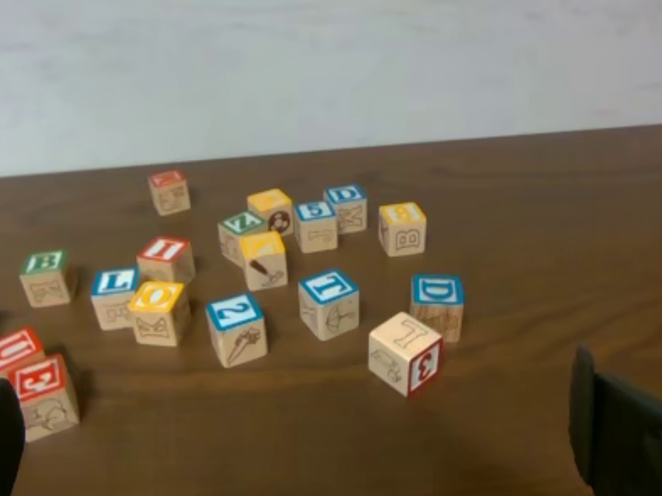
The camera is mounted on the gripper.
If a strip of tape covers one side edge of the picture far enough to hide the yellow block at pixel (157, 294) but not the blue-faced cube at pixel (325, 291), which edge is it on: right or left?
left
Does the yellow block at pixel (157, 294) come after or before the image centre in a left-to-right scan?
before
